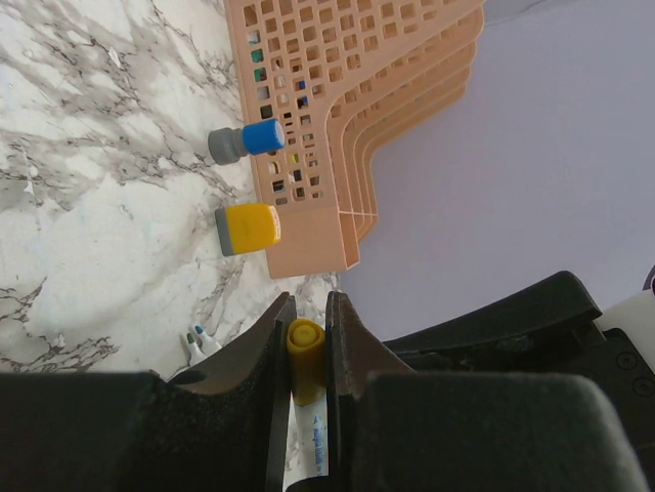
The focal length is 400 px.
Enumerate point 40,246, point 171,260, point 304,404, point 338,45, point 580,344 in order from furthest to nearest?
point 338,45 → point 171,260 → point 40,246 → point 580,344 → point 304,404

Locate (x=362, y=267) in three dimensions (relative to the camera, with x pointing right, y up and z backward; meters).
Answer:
(0.061, -0.030, -0.775)

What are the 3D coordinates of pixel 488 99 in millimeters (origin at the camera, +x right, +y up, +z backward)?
(276, 265, -698)

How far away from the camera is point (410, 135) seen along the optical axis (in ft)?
2.41

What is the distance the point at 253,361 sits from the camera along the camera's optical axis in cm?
8.3

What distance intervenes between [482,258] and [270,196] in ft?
1.46

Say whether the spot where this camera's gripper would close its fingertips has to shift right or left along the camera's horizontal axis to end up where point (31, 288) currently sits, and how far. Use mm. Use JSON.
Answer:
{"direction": "left", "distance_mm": 132}

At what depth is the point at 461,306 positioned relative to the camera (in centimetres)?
73.6

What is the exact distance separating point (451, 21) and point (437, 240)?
0.41 meters

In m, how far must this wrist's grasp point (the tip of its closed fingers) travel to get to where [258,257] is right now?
0.29

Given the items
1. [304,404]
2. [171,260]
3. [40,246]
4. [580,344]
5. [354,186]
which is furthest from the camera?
[354,186]

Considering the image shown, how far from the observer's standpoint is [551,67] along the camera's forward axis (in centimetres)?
67.1

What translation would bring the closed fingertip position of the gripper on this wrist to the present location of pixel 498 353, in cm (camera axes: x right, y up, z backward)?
(7.4, -2.2, -1.1)

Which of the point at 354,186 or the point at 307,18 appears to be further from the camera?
the point at 354,186

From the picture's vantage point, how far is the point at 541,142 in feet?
2.24

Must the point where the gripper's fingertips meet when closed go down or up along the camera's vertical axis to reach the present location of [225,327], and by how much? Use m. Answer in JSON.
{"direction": "down", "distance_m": 0.046}

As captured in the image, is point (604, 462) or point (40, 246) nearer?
point (604, 462)

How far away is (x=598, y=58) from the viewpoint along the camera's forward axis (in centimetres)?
65.3

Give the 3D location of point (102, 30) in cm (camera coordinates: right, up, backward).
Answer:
(-14.5, 14.1, -25.3)

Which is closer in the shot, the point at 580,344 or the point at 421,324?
the point at 580,344

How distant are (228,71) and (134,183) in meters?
0.22

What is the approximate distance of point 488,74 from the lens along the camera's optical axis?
69.5 centimetres

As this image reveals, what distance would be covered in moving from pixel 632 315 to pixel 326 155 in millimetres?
320

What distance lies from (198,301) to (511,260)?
582 millimetres

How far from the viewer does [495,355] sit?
6.31 inches

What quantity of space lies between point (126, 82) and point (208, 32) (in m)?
0.16

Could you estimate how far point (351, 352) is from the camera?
89 mm
